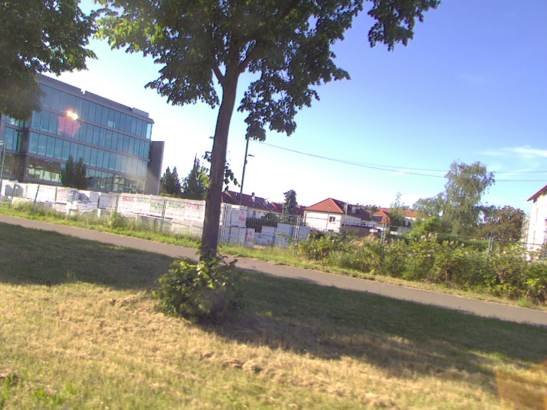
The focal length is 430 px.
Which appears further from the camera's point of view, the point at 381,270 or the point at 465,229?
the point at 465,229

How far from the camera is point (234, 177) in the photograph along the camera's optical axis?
7.14 metres

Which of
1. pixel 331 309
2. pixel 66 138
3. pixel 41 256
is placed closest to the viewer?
pixel 331 309

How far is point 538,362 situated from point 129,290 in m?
7.02

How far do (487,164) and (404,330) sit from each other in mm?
49247

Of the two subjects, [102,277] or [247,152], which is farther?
[247,152]

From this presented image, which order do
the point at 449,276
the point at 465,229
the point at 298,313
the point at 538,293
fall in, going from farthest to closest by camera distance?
the point at 465,229
the point at 449,276
the point at 538,293
the point at 298,313

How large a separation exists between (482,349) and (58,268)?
899 centimetres

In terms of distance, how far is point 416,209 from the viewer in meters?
56.2

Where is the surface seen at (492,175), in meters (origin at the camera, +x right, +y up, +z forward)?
(25.33, 3.20, 52.38)

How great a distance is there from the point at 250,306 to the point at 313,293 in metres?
2.67

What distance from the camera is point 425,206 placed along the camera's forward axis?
2172 inches

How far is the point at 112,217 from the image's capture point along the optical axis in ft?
73.8

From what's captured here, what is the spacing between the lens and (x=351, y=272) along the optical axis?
1542 cm

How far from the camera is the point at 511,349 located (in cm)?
727

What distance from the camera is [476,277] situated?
14.8 m

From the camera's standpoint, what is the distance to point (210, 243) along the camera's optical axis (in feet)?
22.4

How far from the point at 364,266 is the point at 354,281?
2.31 m

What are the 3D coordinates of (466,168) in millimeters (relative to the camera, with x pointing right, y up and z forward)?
(21960, 3972, 51446)

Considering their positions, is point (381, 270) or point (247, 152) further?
point (247, 152)

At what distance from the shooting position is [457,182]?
5089 centimetres

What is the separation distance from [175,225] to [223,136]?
48.4 ft

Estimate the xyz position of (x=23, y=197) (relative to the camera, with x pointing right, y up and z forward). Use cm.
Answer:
(-1824, 58, 2960)
